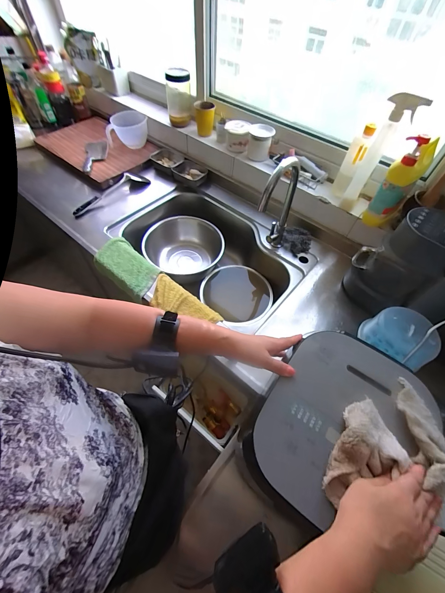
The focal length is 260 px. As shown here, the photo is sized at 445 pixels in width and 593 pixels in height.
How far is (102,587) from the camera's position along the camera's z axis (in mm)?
313

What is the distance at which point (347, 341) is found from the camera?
468 mm

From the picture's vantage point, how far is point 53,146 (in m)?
1.101

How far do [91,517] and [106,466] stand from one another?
4.3 cm

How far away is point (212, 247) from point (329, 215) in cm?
47.9

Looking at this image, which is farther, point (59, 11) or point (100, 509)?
point (59, 11)

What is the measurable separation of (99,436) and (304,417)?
28.6 centimetres

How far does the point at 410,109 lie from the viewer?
0.608 m

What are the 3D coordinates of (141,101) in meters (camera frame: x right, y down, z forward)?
(-0.377, -0.908, 1.202)

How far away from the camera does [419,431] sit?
14.38 inches

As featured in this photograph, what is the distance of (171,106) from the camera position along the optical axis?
41.50 inches

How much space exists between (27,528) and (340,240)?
96.2 cm

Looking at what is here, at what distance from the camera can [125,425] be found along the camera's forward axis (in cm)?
41.2

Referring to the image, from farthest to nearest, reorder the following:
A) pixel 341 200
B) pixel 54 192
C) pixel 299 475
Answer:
pixel 54 192 > pixel 341 200 > pixel 299 475

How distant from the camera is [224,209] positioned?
3.408ft

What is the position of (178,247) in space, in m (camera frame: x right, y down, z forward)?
(-0.189, -0.210, 1.108)

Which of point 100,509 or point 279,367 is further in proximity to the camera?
point 279,367

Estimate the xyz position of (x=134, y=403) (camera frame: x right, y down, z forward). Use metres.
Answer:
(-0.160, 0.195, 0.469)

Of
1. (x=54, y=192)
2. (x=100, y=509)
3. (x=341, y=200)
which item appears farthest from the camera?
(x=54, y=192)

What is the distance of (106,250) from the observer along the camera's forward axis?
0.840 meters

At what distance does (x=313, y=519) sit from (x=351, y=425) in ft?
0.407

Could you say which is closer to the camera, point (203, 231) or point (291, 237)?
point (291, 237)

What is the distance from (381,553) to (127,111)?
4.809 ft
